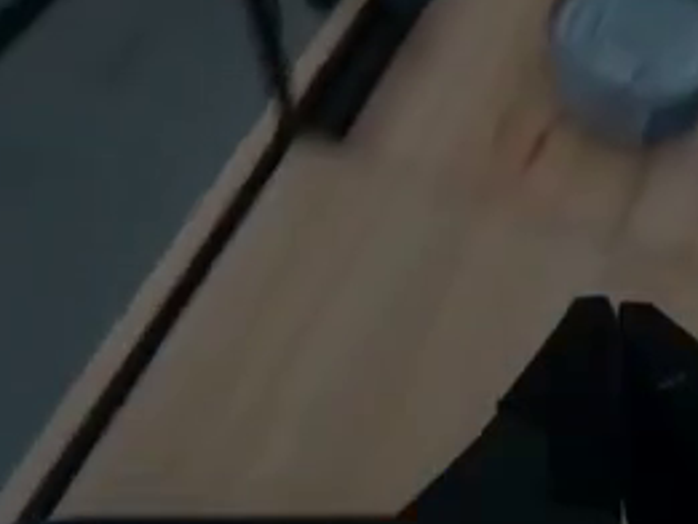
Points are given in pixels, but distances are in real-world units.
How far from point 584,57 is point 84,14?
146.9cm

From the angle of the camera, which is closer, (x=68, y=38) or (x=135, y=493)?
(x=135, y=493)

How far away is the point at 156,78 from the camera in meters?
1.57

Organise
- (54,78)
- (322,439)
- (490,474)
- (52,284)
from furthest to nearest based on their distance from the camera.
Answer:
(54,78) > (52,284) > (322,439) > (490,474)

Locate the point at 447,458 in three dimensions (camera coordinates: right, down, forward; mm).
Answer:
(32, 62, 278)

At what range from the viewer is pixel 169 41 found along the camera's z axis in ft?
5.28

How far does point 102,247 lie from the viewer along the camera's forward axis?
1.40 metres

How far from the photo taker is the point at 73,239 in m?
1.42

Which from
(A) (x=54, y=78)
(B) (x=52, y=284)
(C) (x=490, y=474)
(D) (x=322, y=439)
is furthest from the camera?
(A) (x=54, y=78)

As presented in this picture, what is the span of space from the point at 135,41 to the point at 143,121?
0.19m

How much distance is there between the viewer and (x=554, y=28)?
14.88 inches

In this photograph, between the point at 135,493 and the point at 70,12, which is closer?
the point at 135,493

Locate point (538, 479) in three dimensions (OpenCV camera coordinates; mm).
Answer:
(14, 16, 63)

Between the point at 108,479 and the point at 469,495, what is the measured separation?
0.25 meters

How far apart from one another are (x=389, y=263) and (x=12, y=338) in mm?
1133

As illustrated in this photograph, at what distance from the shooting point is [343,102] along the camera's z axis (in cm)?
40.1

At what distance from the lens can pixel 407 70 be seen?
1.373 feet

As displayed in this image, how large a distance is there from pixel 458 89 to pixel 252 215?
0.426ft

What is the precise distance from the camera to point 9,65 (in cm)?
163.0

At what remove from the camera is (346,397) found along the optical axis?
293 millimetres

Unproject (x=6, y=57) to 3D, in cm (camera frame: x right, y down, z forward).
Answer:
(-57.5, -35.7, 163.9)

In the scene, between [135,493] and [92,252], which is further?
[92,252]

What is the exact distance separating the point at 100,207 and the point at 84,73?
292mm
